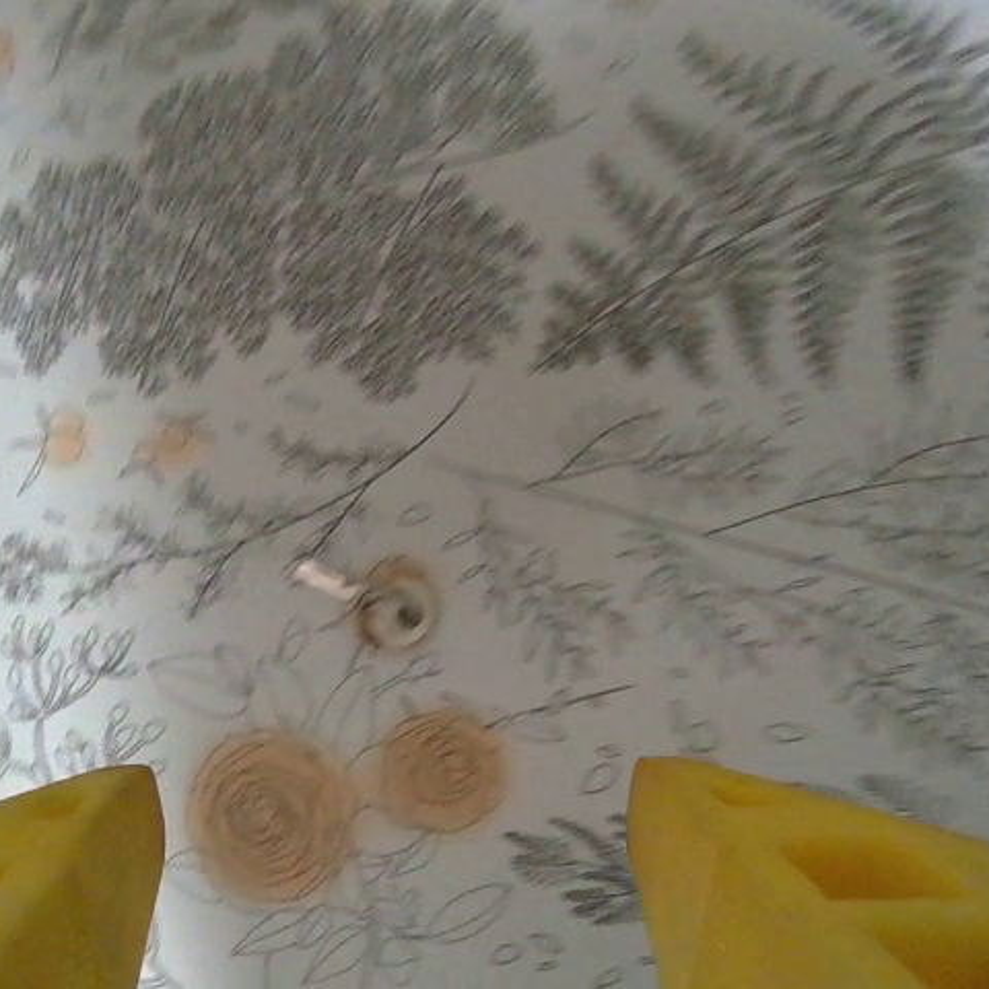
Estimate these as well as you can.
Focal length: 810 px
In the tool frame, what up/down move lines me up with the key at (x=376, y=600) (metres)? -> down: 0.029
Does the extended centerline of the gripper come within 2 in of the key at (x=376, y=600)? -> yes
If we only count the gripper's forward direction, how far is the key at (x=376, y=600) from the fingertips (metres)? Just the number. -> 0.089
